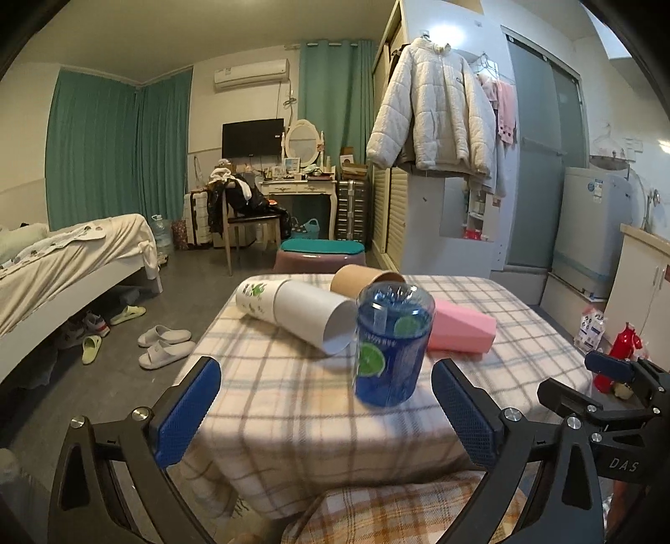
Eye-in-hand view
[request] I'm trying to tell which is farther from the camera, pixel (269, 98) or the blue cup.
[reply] pixel (269, 98)
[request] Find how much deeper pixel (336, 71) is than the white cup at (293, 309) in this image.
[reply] 72.1 inches
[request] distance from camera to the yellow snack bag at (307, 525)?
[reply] no yellow snack bag in this image
